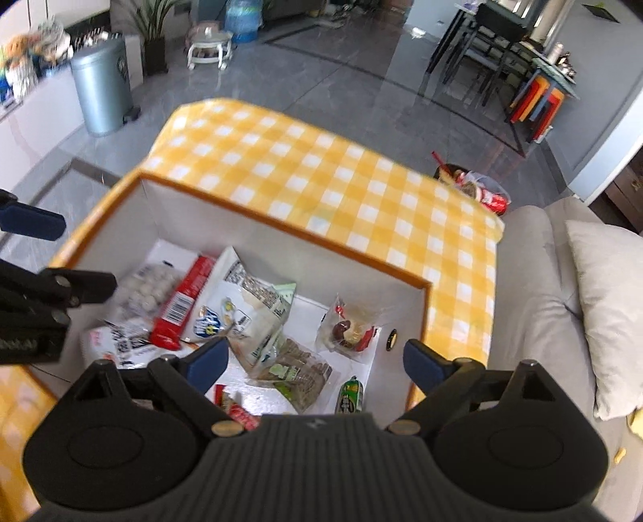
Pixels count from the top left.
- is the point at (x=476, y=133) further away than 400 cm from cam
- nope
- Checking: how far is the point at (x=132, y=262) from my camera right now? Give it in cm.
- 28.7 cm
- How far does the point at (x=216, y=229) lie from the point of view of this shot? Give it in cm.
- 27.4 cm
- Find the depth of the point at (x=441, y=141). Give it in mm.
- 1399 mm
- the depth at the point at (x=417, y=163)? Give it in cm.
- 123.1 cm
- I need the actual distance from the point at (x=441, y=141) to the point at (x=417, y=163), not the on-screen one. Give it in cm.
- 34.1 cm
